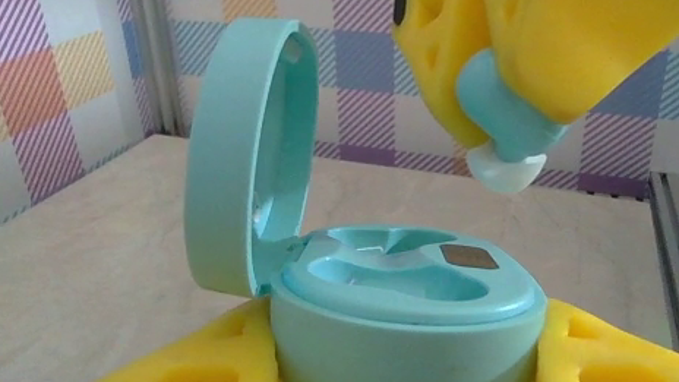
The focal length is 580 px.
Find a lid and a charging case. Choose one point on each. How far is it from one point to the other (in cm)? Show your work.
Lid: pixel (245, 151), depth ≈ 6.3 cm
Charging case: pixel (406, 332), depth ≈ 6.3 cm
Gap across the image ≈ 2.7 cm
Depth gap = 6.3 - 6.3 = 0.0 cm
Straight-line distance = sqrt(gap across the image^2 + depth gap^2) = sqrt(2.7^2 + 0.0^2) = 2.7 cm
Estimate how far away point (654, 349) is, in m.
0.07
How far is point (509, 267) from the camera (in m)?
0.09
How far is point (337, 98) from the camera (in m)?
0.85
